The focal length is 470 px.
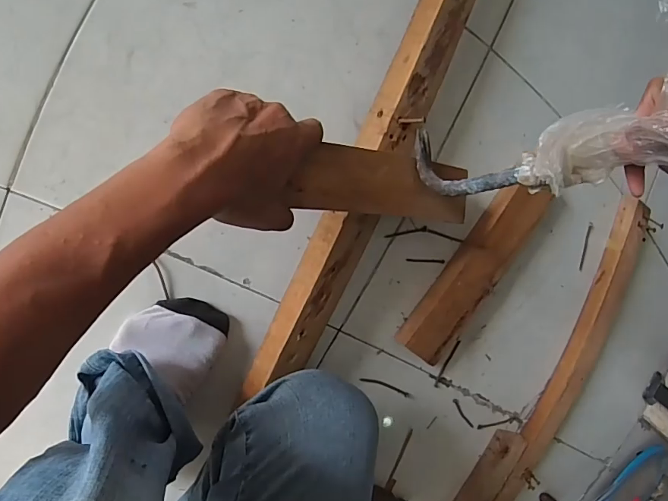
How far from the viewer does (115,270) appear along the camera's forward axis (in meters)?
0.240

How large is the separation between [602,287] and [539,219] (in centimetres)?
18.8

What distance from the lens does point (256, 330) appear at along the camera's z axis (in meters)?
0.513

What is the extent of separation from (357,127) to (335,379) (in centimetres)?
26.3

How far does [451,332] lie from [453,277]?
68 millimetres

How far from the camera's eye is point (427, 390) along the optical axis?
616 mm

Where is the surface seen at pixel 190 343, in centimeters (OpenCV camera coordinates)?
(-14.8, 9.5, 46.1)

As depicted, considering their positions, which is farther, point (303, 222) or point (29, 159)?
point (303, 222)

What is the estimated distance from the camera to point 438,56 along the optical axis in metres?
0.452

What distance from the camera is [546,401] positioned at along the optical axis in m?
0.688

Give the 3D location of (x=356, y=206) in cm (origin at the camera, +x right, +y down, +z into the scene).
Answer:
(2.1, -4.0, 42.2)

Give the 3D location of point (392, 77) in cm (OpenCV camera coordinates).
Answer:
(6.6, -17.8, 45.6)

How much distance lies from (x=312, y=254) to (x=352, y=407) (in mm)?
156

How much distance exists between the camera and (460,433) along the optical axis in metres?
0.667

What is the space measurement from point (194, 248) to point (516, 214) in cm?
38.1

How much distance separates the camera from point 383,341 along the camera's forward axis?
1.890 feet

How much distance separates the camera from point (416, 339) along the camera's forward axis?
1.803 feet

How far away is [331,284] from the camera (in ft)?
1.567

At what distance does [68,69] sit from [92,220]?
0.826 ft
